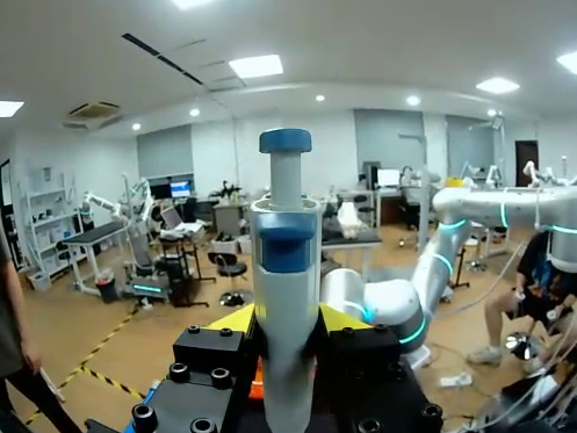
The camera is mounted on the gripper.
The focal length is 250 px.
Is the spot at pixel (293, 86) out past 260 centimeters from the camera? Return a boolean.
True
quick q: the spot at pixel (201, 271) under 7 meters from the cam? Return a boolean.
True
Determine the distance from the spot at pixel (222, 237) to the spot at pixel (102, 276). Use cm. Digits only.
205.8
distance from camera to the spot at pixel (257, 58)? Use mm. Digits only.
2351
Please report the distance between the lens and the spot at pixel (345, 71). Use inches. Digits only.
116.2
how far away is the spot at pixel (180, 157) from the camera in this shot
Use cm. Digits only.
521.3
